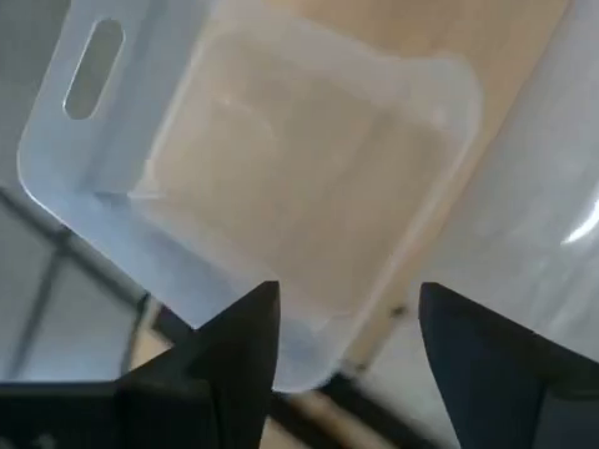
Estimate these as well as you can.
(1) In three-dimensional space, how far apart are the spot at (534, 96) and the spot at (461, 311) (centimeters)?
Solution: About 32.3 centimeters
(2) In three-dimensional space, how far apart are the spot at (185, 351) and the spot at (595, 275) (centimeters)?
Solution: About 35.7 centimeters
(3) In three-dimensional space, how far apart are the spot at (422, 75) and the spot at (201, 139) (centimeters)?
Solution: About 15.0 centimeters
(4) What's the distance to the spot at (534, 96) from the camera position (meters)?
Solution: About 0.332 meters
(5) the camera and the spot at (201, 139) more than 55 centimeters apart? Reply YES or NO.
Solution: NO
